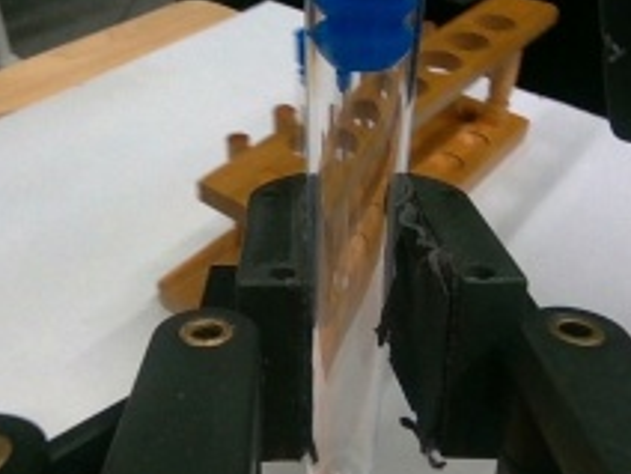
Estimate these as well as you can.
Q: Of the point at [46, 165] and the point at [126, 305], which is a longer way from the camera?
A: I think the point at [46, 165].
Q: Check whether the distance from the camera to the point at [614, 254] exceeds 30 inches.
A: no
Q: What's the camera depth reading for the point at [558, 278]?
A: Depth: 12.5 inches.
Q: How far is the point at [614, 254] from the point at [46, 165]?
A: About 12.3 inches apart.
